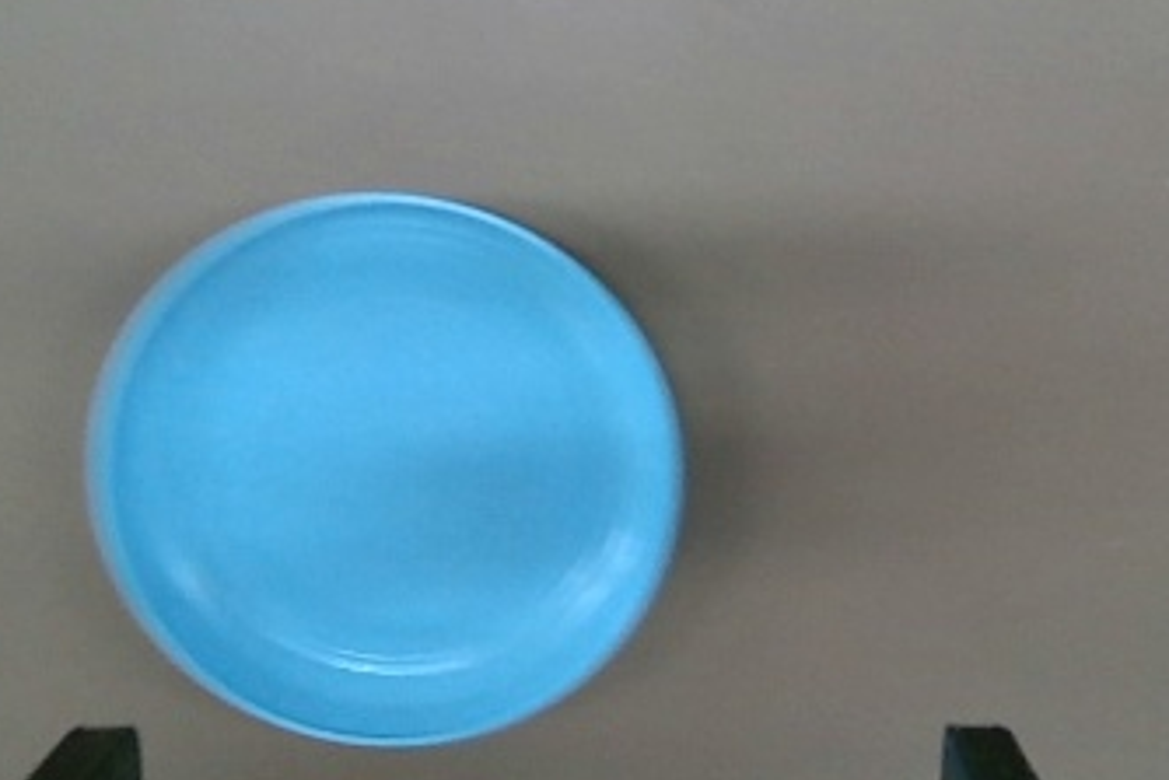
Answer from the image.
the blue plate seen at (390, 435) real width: 0.20 m.
